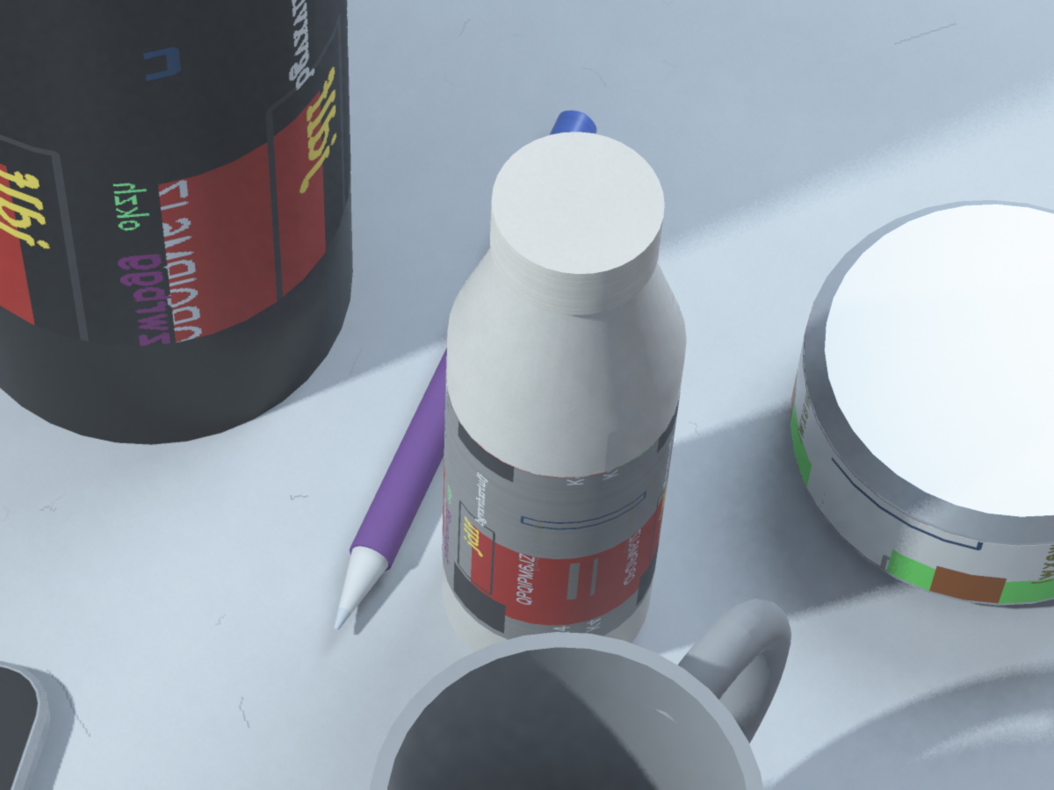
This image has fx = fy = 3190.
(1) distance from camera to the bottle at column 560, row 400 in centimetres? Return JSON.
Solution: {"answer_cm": 57.2}
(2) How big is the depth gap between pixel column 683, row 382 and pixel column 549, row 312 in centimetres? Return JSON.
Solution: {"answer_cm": 14.1}
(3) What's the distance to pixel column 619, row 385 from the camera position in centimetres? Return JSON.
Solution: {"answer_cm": 57.3}
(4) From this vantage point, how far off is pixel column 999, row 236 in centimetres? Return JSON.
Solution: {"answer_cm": 68.2}
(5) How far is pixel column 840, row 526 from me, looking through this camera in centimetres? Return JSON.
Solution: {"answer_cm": 67.5}
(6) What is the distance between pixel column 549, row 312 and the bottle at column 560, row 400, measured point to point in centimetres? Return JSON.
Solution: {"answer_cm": 2.0}
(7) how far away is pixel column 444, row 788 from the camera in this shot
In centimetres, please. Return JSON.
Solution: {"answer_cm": 59.6}
